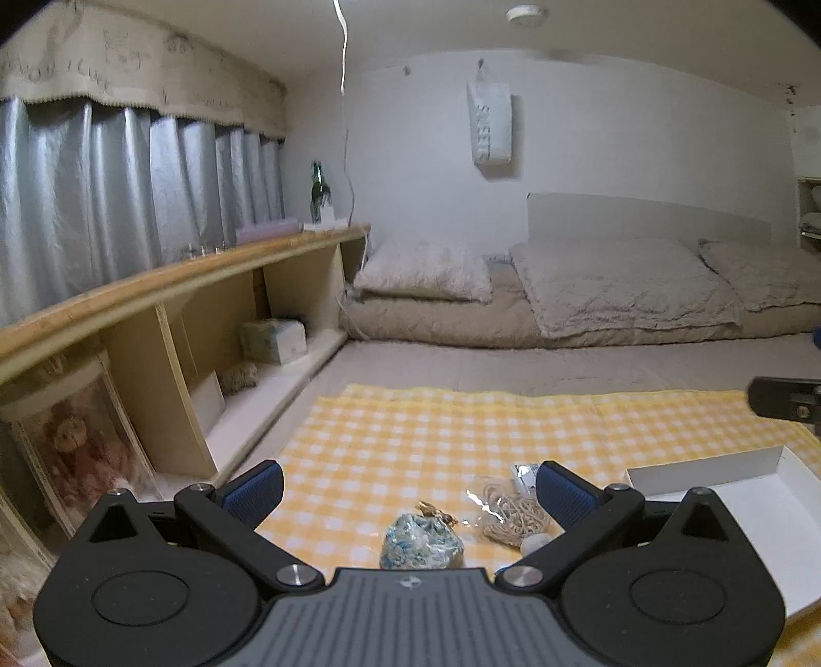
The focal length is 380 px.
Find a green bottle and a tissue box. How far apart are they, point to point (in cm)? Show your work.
Green bottle: at (318, 193), depth ~ 121.1 cm
Tissue box: at (275, 339), depth ~ 86.6 cm
Gap in the image plane ~ 55.2 cm
Depth gap = 121.1 - 86.6 = 34.5 cm
Straight-line distance = sqrt(gap in the image plane**2 + depth gap**2) = sqrt(55.2**2 + 34.5**2) = 65.1 cm
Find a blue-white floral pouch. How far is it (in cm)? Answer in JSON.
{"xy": [421, 544], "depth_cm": 38.3}
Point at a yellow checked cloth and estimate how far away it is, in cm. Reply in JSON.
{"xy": [436, 426], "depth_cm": 68.0}
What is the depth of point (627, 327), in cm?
91.9
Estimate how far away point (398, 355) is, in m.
0.969
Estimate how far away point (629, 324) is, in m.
0.918
